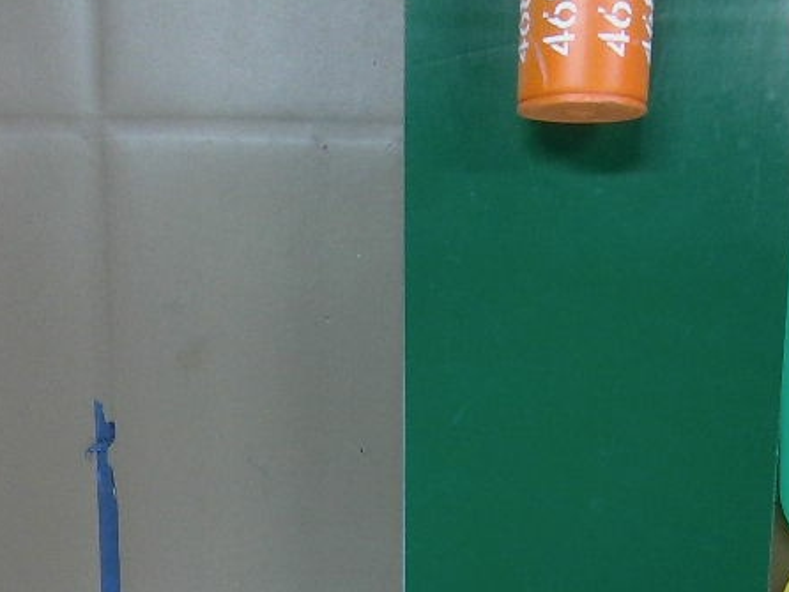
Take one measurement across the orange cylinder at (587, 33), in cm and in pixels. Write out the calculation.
Actual size ≈ 4.5 cm
Edges: (519, 33), (651, 33)
Apparent size = 651 - 519 = 132 px
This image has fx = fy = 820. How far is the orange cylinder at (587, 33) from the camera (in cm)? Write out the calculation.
Depth = focal length * actual size / apparent size = 820 * 4.5 / 132 = 28.0 cm
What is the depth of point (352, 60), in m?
0.38
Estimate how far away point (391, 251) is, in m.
0.39
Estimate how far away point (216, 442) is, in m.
0.41
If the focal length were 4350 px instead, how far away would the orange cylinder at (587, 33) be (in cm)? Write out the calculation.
Depth = focal length * actual size / apparent size = 4350 * 4.5 / 132 = 148.3 cm
